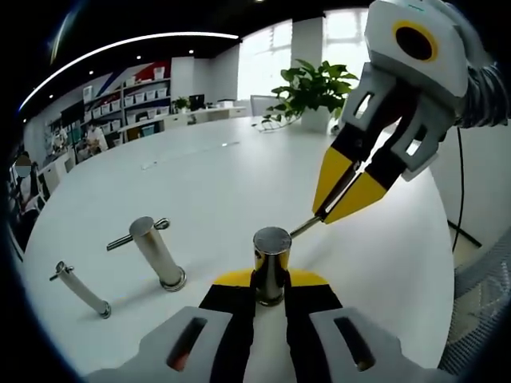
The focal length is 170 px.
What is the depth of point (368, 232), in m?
0.178
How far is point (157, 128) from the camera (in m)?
3.540
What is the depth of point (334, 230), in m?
0.183
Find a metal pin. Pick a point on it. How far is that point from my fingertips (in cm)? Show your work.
Where the fingertips would meet: pixel (271, 274), depth ≈ 11.6 cm
Metal pin: pixel (272, 241), depth ≈ 8.6 cm
Ahead = object depth - fingertip depth = 8.6 - 11.6 = -3.0 cm
Right of the fingertips ≈ -0.1 cm
Down from the fingertips ≈ -3.5 cm
Distance = √(ahead² + right² + down²) = √((-3.0)² + (-0.1)² + (-3.5)²) = 4.6 cm
